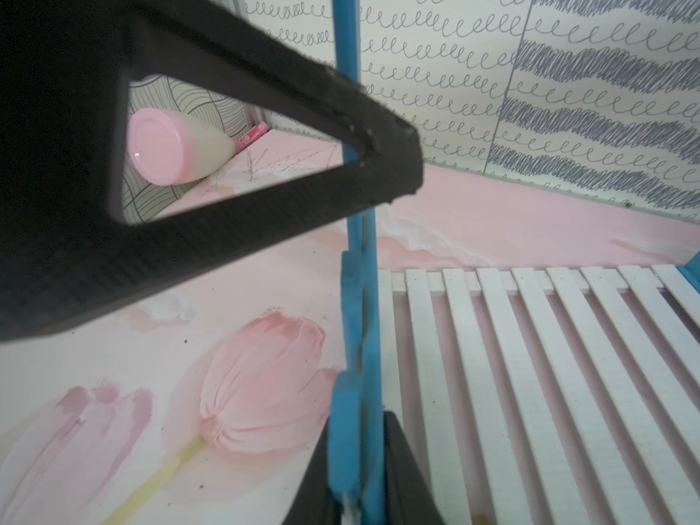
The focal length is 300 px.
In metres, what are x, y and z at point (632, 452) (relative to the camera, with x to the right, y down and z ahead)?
(0.172, 0.108, 0.182)

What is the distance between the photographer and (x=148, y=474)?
8.01 inches

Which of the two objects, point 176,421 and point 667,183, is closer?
point 176,421

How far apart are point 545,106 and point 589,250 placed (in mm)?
167

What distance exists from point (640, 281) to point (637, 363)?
0.08 m

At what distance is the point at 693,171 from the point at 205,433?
20.89 inches

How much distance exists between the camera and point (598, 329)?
0.750ft

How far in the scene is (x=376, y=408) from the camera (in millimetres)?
79

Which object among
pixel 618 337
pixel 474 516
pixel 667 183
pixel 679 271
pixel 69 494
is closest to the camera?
pixel 474 516

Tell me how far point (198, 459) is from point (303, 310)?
12.3 centimetres

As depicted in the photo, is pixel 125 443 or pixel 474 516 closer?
pixel 474 516

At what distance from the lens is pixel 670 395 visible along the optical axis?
0.20 m

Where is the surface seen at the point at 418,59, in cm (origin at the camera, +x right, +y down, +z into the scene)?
(8.7, -24.0, 37.9)

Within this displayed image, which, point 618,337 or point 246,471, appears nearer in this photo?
point 246,471

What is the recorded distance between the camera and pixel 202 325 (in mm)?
274

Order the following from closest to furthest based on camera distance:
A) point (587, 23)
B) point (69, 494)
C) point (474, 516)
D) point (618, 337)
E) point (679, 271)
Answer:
point (474, 516)
point (69, 494)
point (618, 337)
point (679, 271)
point (587, 23)

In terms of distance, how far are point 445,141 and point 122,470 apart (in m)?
0.47

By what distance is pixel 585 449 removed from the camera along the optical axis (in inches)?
7.23

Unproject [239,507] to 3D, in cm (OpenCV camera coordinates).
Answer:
(-6.7, 13.9, 18.9)

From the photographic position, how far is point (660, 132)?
0.32 meters

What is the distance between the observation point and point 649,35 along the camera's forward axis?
275 mm

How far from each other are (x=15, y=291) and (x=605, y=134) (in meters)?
0.47

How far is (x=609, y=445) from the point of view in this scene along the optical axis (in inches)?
7.10
